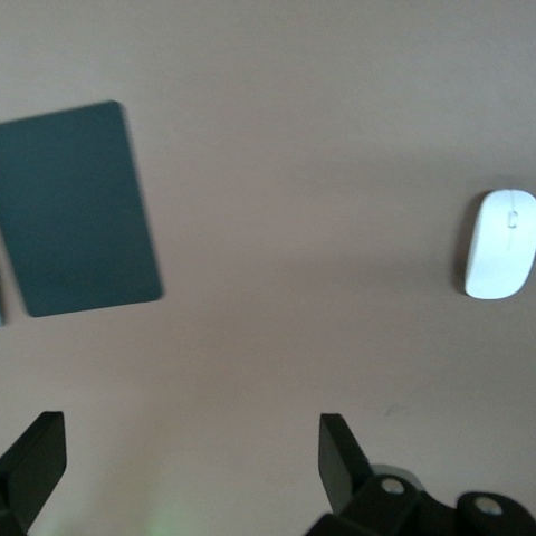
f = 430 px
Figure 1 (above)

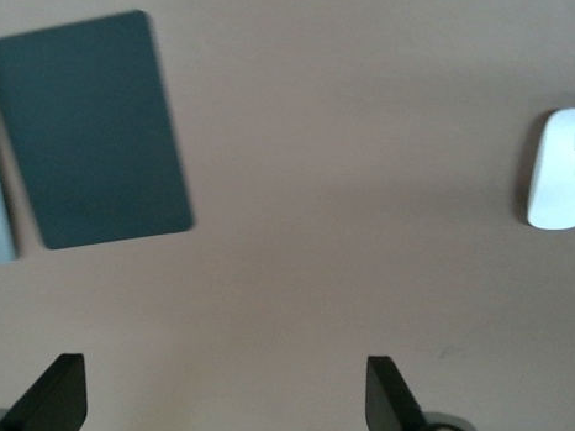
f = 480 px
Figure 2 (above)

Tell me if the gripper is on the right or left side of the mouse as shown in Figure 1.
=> Left.
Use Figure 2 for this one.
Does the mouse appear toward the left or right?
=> Right.
